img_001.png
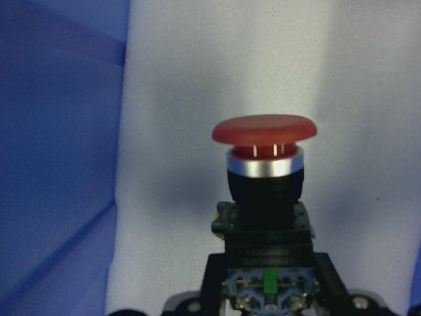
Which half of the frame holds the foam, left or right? right
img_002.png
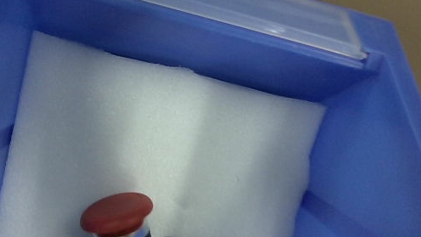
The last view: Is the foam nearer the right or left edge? left
